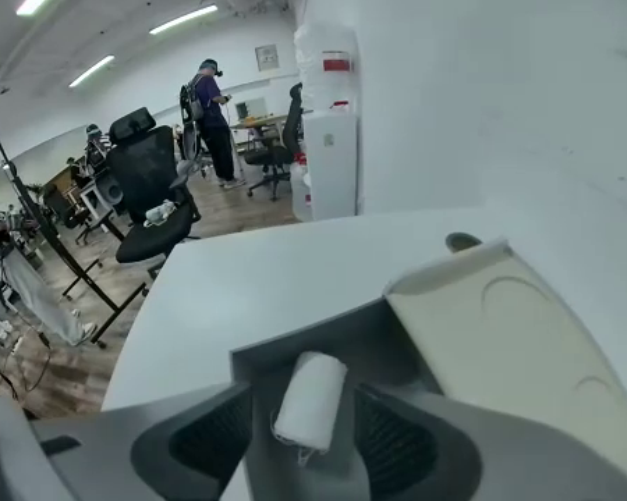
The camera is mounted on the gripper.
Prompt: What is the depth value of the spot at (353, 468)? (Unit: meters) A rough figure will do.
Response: 0.10 m

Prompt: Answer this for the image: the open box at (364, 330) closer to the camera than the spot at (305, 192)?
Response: Yes

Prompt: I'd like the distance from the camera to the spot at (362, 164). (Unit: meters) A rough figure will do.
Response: 1.10 m

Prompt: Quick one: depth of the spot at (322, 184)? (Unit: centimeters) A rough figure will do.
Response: 123 cm

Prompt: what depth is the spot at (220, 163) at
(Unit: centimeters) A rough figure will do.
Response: 266 cm

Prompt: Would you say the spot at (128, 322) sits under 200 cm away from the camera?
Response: Yes

